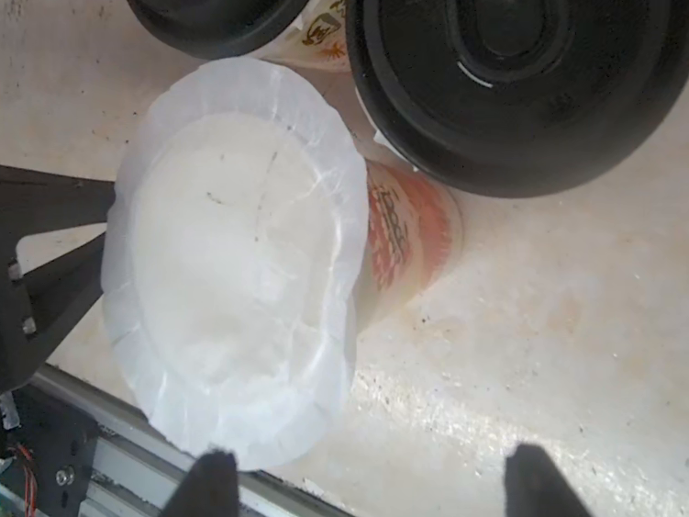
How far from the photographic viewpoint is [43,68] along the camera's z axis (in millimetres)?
489

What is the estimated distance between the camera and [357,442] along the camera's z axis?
15.09 inches

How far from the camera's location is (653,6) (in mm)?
130

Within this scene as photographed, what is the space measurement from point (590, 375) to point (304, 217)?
0.203m

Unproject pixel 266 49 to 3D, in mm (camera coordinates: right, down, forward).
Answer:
(-27, -68, 206)

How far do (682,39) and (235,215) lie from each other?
0.132 metres

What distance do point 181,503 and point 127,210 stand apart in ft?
0.503

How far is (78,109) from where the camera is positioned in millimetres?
473

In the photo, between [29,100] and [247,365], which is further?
[29,100]

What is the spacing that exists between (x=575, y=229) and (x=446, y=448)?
0.437 ft

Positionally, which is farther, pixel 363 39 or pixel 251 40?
pixel 251 40

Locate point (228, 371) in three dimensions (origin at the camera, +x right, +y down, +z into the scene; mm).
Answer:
(-35, 31, 200)

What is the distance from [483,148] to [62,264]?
17.3 centimetres

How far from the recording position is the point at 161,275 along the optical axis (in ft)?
0.694

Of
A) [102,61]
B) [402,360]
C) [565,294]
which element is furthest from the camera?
[102,61]

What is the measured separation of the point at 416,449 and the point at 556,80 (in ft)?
0.865

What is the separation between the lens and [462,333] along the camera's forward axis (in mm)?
349

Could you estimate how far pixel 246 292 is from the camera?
0.641 ft

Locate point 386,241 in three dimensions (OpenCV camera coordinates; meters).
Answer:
(0.015, -0.007, 0.218)

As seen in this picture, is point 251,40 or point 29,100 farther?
point 29,100

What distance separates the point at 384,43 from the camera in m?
0.153

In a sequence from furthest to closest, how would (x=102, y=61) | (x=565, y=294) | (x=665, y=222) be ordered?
(x=102, y=61), (x=565, y=294), (x=665, y=222)

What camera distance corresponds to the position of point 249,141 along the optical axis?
193mm
